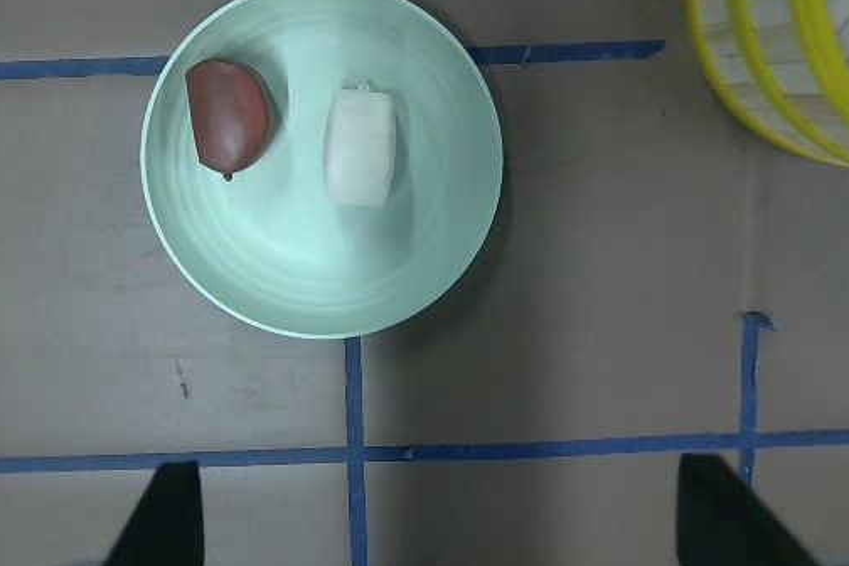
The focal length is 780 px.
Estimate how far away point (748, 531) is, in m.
0.119
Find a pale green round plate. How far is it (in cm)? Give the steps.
Pixel: (304, 265)
Endpoints: (140, 159), (501, 159)
Apparent size = 501 - 140 = 361 px
Physical size ≈ 19.9 cm
Depth = focal length * physical size / apparent size = 780 * 19.9 / 361 = 43.0 cm
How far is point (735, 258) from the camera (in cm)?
46.6
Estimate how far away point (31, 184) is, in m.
0.460
